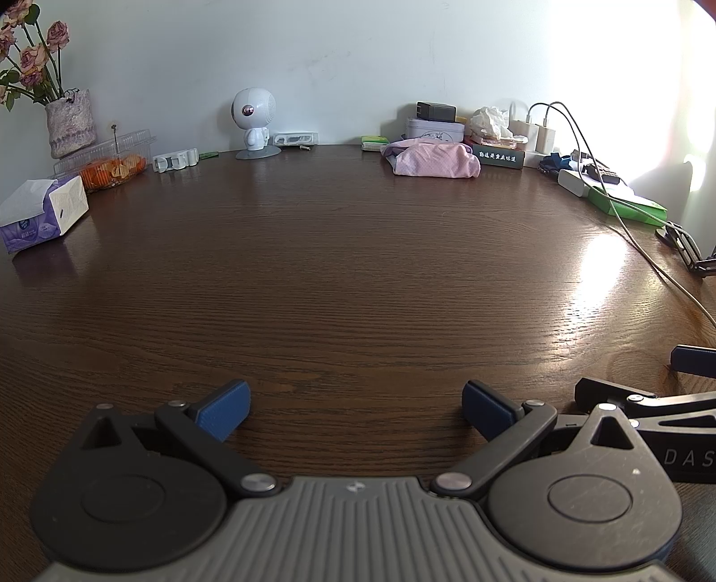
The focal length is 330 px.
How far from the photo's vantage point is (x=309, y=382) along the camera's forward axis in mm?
173

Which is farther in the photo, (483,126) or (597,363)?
(483,126)

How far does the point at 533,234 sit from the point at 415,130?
0.347 metres

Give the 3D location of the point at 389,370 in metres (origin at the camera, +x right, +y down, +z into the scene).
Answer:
(0.018, 0.037, 0.179)

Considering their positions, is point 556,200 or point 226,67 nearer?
point 556,200

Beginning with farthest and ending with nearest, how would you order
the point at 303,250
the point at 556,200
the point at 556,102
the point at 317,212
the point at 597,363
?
1. the point at 556,102
2. the point at 556,200
3. the point at 317,212
4. the point at 303,250
5. the point at 597,363

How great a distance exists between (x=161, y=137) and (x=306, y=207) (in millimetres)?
549

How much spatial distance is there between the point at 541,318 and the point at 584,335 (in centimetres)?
3.6

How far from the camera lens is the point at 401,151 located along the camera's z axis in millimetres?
476

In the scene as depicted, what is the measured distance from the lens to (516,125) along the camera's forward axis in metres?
0.560

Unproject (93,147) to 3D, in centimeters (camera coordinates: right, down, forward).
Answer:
(-60.0, -35.0, 51.8)

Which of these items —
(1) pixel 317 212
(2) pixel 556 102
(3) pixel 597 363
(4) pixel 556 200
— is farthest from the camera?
(2) pixel 556 102

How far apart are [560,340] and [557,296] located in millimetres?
55

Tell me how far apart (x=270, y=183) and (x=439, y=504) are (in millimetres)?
452

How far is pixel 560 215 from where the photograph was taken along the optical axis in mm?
377

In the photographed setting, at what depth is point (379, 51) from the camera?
1.706 ft

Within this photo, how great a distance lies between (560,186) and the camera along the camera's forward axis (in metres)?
0.495

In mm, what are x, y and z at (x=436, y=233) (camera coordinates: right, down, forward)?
(77, -67, 312)

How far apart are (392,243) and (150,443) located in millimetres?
250

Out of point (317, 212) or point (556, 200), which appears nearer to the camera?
point (317, 212)

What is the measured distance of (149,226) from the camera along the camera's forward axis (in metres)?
0.338

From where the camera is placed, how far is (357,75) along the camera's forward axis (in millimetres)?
555

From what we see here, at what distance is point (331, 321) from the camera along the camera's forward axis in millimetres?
211
